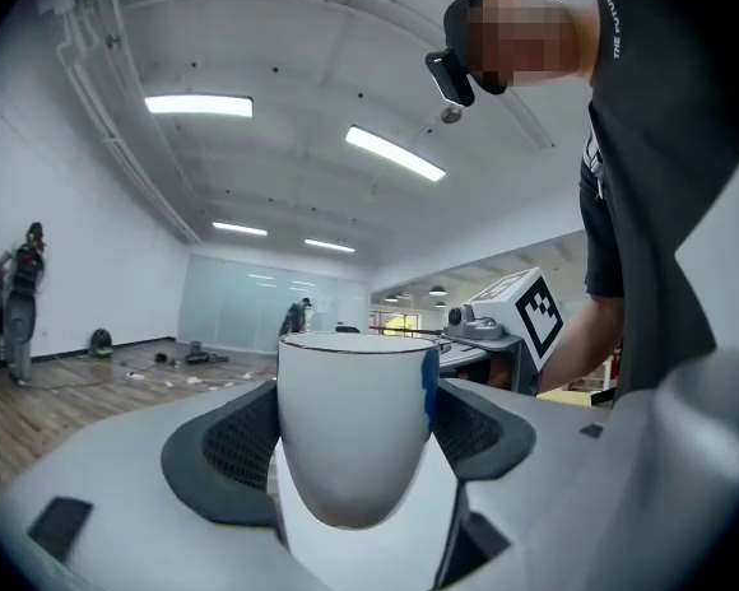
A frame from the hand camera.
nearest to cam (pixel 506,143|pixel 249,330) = pixel 506,143
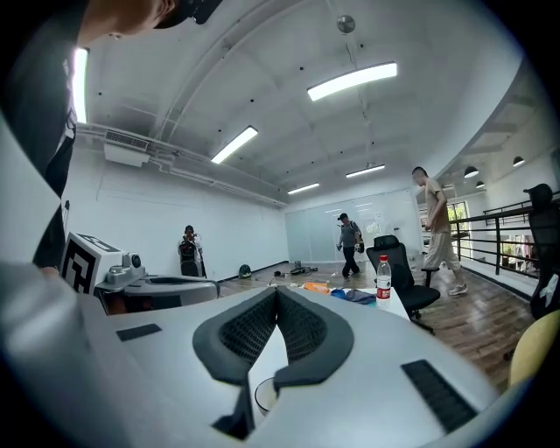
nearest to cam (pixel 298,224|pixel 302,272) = pixel 302,272
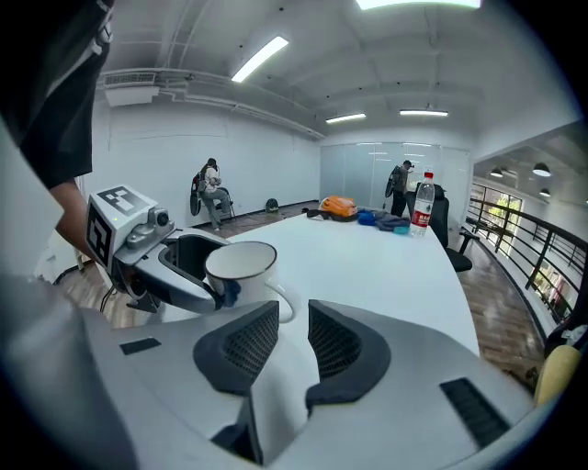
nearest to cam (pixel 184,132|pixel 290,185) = pixel 184,132
